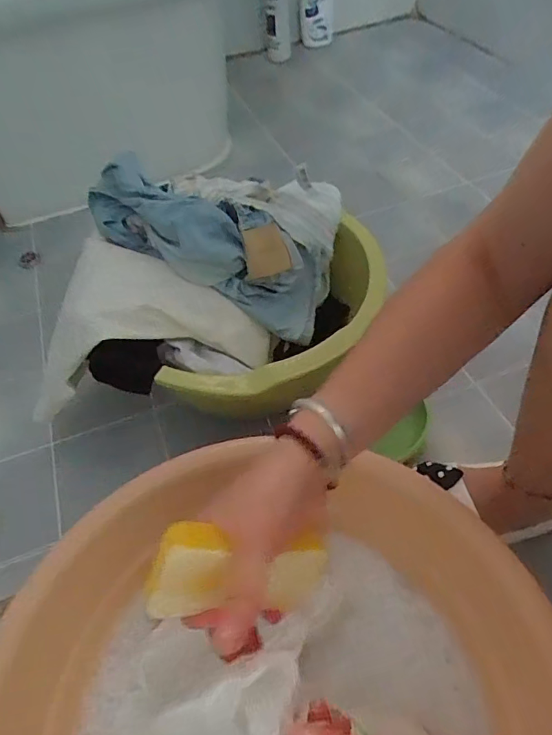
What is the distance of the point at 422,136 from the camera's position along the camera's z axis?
1.222 metres

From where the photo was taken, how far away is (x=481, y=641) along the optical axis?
44.5 centimetres

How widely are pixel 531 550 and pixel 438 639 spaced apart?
21.3cm

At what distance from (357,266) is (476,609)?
0.480 m

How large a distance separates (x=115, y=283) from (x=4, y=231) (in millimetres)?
664

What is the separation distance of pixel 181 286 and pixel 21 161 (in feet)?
2.764

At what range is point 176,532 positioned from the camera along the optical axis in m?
0.264

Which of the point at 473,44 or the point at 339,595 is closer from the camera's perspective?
the point at 339,595

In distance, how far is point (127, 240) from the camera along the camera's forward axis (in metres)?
0.626

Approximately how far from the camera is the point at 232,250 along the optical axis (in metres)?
0.582

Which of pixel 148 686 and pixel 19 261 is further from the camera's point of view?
pixel 19 261

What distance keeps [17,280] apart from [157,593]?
2.991 feet

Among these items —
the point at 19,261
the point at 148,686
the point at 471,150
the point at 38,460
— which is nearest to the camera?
the point at 148,686

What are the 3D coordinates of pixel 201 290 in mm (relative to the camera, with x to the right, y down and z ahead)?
(-94, -98, 598)

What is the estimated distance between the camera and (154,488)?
450 mm

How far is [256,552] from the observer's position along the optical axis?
266 mm

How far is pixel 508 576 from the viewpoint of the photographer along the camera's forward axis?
0.468 meters

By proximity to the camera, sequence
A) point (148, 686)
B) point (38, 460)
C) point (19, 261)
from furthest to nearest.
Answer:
point (19, 261), point (38, 460), point (148, 686)

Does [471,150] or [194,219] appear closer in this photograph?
[194,219]

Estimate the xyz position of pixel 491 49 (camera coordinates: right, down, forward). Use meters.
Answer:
(0.582, -0.860, 1.277)

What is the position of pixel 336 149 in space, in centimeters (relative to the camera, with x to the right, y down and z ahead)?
(15.2, -54.8, 118.9)

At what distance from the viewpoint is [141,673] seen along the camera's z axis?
0.443 m

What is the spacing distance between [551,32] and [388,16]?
0.700 m
